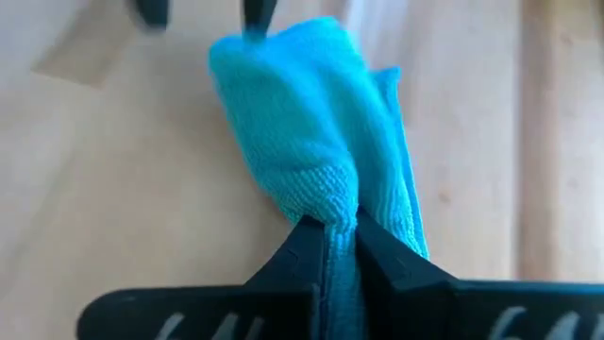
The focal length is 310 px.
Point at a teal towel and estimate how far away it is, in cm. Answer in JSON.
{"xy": [313, 111], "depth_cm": 10.4}
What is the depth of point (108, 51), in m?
0.116
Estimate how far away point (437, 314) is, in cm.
4.0
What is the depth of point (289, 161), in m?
0.100
